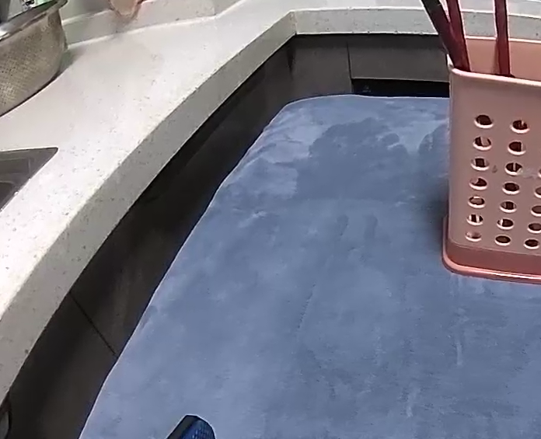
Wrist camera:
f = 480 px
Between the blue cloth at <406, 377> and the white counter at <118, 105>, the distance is 41.4 cm.
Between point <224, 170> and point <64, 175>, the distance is 21.4 cm.
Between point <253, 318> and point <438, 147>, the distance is 23.3 cm.
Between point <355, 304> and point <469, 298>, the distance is 7.4 cm.
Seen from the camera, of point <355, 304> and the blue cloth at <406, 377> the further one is point <355, 304>.
